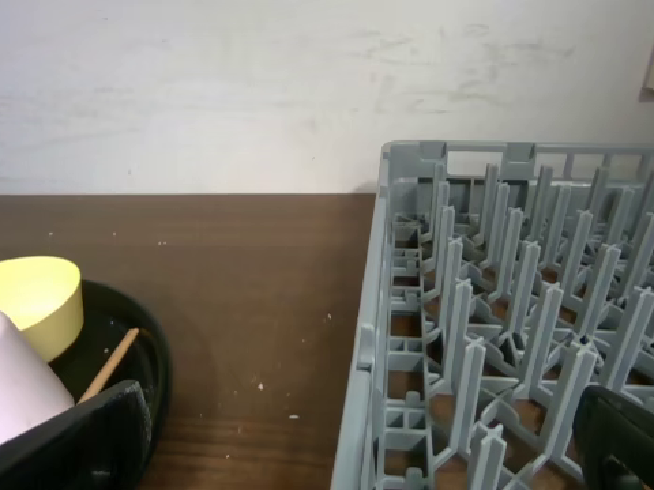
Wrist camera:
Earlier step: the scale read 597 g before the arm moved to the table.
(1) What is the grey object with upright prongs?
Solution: Rack
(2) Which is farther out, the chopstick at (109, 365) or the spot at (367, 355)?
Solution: The farther one is the chopstick at (109, 365).
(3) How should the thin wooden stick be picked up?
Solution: Pinch it gently near its exposed upper end and lift it clear of the dark dish.
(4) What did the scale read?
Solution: 597 g
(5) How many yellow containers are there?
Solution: Just one
